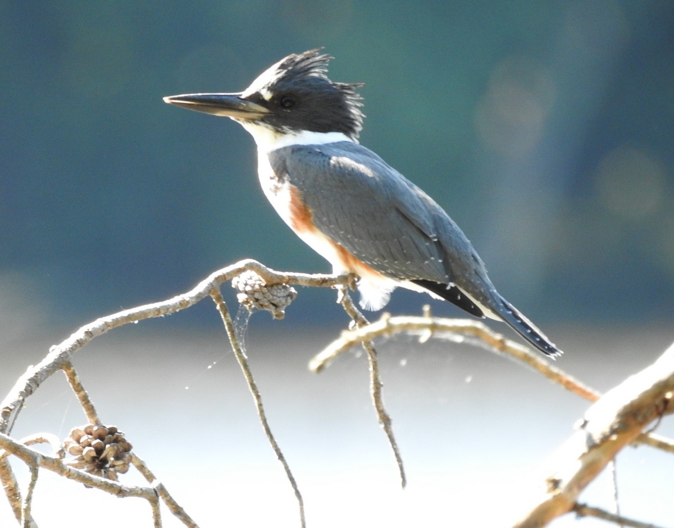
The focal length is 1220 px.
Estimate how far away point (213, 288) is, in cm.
82.5
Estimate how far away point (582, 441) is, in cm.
56.6
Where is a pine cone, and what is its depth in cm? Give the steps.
Pixel: (98, 450)
Edges: (65, 439), (130, 460)
Apparent size = sqrt((130 - 65)^2 + (460 - 439)^2) = 68 px
Physical size: about 4.1 cm
Depth = focal length * physical size / apparent size = 1220 * 4.1 / 68 = 73.6 cm
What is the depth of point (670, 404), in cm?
57.2
